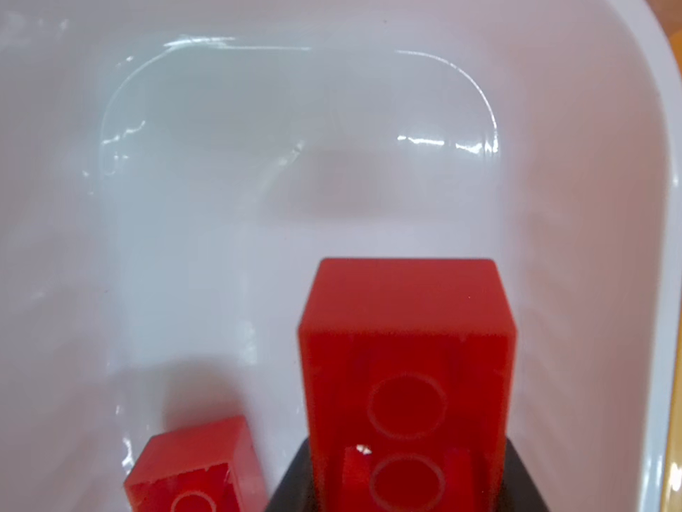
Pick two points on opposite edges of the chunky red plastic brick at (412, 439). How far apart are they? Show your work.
Physical size ≈ 3.0 cm
Edges: (310, 439), (504, 439)
Size in the image = 504 − 310 = 194 px
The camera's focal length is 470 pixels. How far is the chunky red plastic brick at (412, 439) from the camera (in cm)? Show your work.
Depth = focal length × physical size ÷ size in the image = 470 × 3.0 ÷ 194 = 7.3 cm
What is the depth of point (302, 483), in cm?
7.7
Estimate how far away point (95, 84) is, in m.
0.135
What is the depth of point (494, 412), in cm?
7.1
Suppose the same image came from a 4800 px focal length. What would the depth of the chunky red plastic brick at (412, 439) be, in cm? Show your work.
Depth = focal length × physical size ÷ size in the image = 4800 × 3.0 ÷ 194 = 74.2 cm
